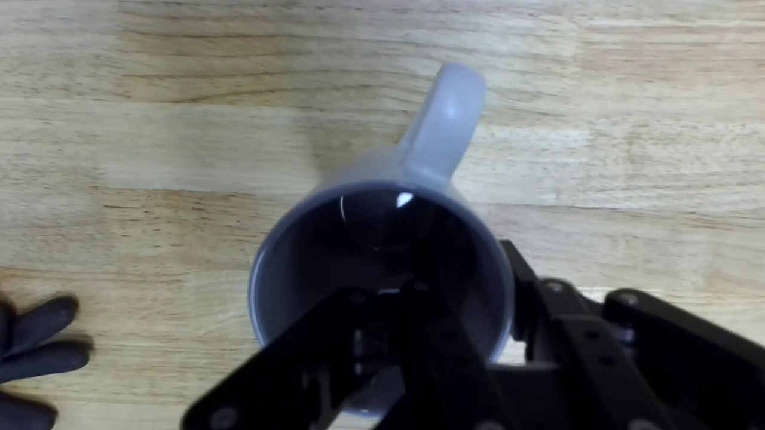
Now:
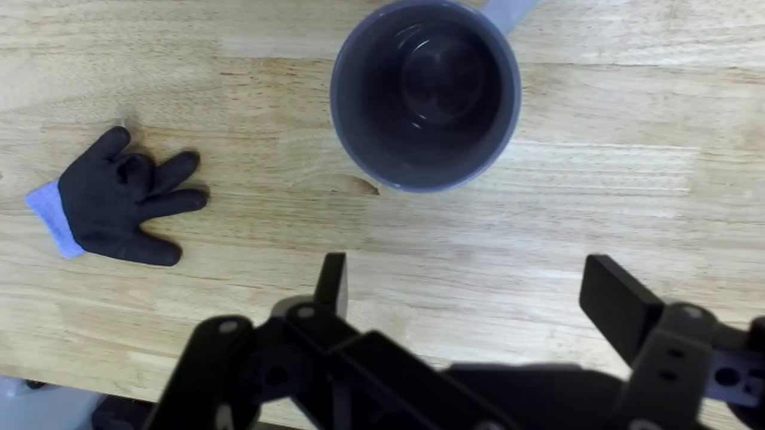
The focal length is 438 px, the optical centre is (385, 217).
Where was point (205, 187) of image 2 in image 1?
[86, 338]
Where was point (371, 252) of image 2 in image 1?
hidden
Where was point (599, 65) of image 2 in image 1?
[556, 207]
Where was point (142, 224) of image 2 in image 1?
[1, 385]
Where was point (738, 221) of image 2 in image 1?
hidden
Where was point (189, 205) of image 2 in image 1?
[63, 366]
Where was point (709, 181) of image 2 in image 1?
hidden
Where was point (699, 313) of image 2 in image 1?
on the gripper
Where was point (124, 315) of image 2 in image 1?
out of view
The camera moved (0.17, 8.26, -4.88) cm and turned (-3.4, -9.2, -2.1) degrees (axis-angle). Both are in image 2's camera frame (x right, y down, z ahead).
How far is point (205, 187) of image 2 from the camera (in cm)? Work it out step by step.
Same point in image 1: (86, 338)
Lens distortion: small
With the camera's turn undone = (86, 338) rotated by (3.4, 9.2, 2.1) degrees = (179, 292)
Disparity in y = 292 - 187 = 105 px
Pixels from centre = 292 - 217 = 75 px
Depth = (focal length × move down - pixels from centre × move ahead) / disparity = (438 × 8.26 - 75 × (-4.88)) / 105 = (3617.88 - (-366)) / 105 = 3983.88 / 105 = 37.9 cm
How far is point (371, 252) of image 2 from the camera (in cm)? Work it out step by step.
Same point in image 1: hidden, so can't triangulate
Estimated depth ≈ 37.1 cm
